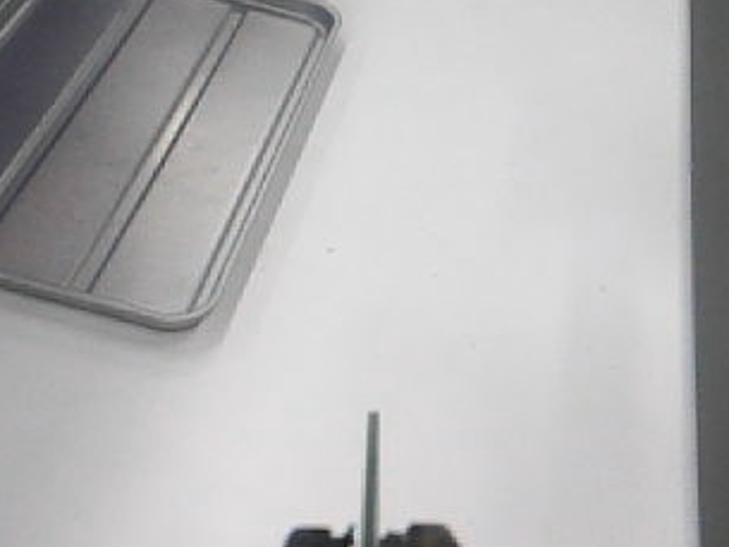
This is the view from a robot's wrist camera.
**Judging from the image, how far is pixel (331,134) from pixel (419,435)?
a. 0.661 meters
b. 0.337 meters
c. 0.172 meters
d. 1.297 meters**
c. 0.172 meters

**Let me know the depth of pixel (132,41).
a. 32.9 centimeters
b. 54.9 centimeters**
b. 54.9 centimeters

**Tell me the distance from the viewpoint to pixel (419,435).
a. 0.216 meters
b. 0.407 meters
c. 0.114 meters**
b. 0.407 meters

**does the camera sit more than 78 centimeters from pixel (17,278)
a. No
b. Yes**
a. No

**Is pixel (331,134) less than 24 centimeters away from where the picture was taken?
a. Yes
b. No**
b. No

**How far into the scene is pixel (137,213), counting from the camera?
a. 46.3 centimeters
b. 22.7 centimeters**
a. 46.3 centimeters

